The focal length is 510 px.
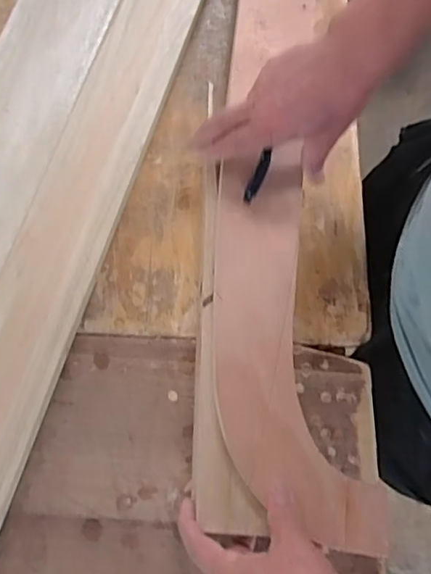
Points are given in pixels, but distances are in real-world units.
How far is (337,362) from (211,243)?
0.575 feet

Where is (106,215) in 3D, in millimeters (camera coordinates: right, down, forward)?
(-108, -71, 491)

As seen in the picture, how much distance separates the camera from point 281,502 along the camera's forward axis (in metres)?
0.458

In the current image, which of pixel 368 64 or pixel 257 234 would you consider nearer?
pixel 368 64

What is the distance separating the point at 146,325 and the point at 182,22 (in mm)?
332

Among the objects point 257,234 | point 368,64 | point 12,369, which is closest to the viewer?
point 368,64

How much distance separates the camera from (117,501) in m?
0.502

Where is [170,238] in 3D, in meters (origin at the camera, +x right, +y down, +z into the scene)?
(-0.050, -0.053, 0.546)

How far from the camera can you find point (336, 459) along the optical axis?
0.539 m

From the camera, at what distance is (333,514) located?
47.5 cm

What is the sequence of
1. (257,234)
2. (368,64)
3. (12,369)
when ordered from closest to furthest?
(368,64)
(12,369)
(257,234)

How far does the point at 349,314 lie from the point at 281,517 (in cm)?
20.9

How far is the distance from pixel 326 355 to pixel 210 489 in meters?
0.175

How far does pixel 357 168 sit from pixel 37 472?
46.6 centimetres

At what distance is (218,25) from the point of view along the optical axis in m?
0.599

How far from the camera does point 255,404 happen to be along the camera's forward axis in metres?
0.480

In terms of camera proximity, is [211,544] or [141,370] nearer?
[211,544]

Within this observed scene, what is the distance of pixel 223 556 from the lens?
1.432 ft

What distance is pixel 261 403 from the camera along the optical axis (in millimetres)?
481

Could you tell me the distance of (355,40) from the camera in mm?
405

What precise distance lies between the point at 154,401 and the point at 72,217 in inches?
7.80

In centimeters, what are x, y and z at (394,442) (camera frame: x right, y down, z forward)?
(17.8, 15.6, 59.7)

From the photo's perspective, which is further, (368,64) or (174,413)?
(174,413)
